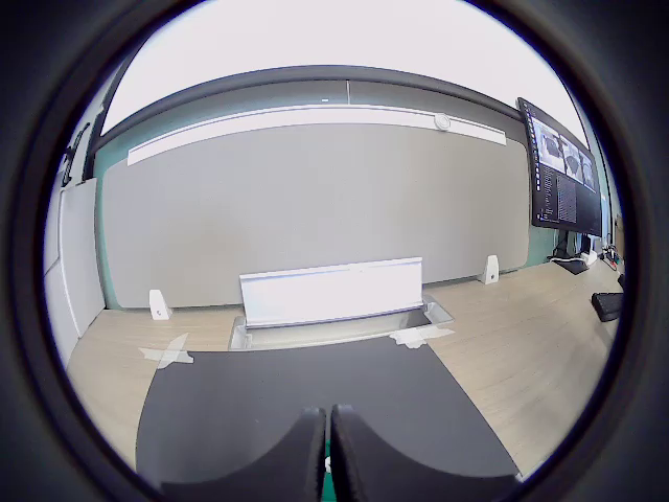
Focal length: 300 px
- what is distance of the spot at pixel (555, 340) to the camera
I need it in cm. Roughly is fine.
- 30 cm
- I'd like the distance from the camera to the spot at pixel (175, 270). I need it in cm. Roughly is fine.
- 45 cm
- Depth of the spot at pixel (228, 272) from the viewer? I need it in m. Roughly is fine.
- 0.47 m
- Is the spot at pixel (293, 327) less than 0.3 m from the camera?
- nope
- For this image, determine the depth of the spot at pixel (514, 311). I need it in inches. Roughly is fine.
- 17 in
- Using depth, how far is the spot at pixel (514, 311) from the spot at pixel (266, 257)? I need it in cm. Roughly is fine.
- 45 cm
